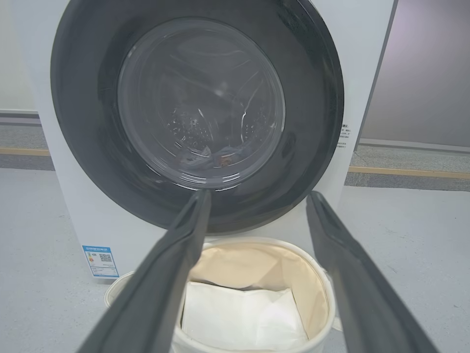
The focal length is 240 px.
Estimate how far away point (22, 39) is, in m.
0.35
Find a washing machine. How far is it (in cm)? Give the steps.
Pixel: (200, 93)
Edges: (46, 138), (355, 138)
Size in pixels = 355 - 46 = 309 px
True size: about 58.1 cm
Distance from the camera = focal length * true size / size in pixels = 240 * 58.1 / 309 = 45.1 cm
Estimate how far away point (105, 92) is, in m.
0.40
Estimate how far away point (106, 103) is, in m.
0.40
